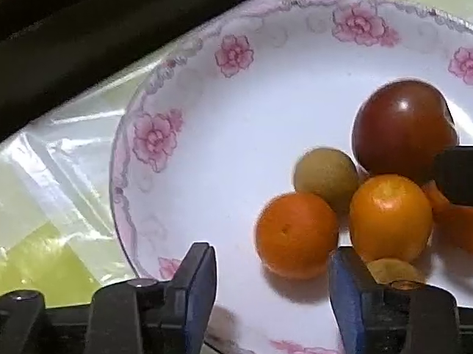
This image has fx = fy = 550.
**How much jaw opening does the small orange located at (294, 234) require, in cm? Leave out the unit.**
2.9

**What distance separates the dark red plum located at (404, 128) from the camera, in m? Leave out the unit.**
0.198

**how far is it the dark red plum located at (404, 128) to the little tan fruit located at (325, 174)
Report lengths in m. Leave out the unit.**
0.034

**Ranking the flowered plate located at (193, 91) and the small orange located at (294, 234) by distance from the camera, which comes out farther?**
flowered plate

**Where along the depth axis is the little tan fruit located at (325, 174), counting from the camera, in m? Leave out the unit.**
0.203

